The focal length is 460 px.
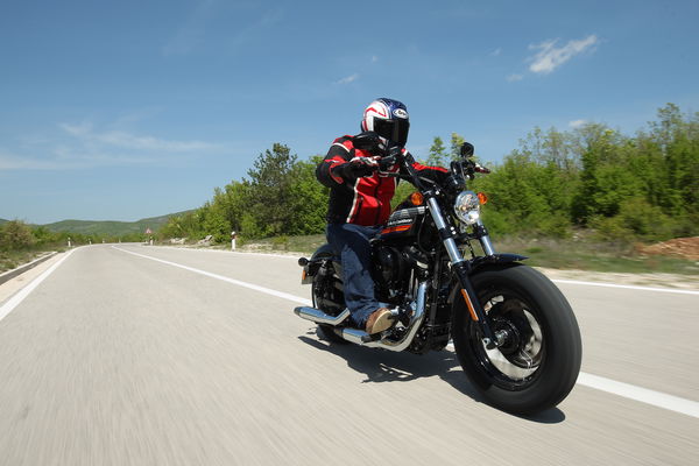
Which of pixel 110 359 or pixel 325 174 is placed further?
pixel 110 359

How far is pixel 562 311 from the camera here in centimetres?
213

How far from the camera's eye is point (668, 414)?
2.25 metres

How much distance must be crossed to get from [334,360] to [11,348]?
3.09 meters

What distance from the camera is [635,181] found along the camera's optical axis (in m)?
18.9

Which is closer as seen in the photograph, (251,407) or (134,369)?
(251,407)

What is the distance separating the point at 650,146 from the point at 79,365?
22.6 metres

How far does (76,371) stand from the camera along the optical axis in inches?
136

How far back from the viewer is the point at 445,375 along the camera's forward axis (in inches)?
119

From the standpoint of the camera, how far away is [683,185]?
17203 mm

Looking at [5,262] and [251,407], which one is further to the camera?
[5,262]

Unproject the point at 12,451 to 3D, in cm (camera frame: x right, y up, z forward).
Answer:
(-156, -101, 214)

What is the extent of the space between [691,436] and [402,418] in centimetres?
127

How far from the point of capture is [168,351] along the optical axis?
3949 millimetres

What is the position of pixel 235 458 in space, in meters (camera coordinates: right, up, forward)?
(-0.49, -0.98, 2.01)

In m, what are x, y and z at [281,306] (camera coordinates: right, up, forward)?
(-0.85, -0.92, 5.79)

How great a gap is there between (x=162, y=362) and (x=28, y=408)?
98 centimetres

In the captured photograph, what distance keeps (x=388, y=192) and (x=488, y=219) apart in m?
16.2

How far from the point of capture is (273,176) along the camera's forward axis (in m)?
46.2

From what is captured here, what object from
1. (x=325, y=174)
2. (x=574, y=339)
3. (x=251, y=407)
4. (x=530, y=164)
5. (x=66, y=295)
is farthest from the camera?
(x=530, y=164)

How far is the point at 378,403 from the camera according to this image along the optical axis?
2602 mm

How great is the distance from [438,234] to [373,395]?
3.38 ft

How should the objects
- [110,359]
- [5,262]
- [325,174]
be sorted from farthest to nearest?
[5,262] > [110,359] > [325,174]
